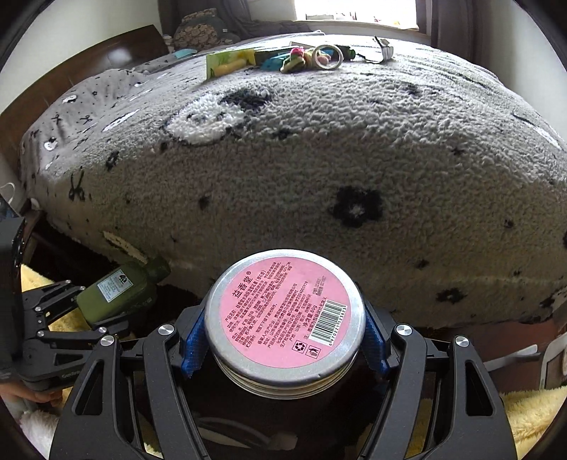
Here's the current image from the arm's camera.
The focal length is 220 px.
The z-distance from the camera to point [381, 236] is 11.9 cm.
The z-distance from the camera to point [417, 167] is 10.0 cm.
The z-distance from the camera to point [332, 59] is 23.1 cm.
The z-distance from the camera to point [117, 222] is 19.9 cm.
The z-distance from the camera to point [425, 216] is 10.5 cm.
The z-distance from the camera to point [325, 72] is 16.8 cm.
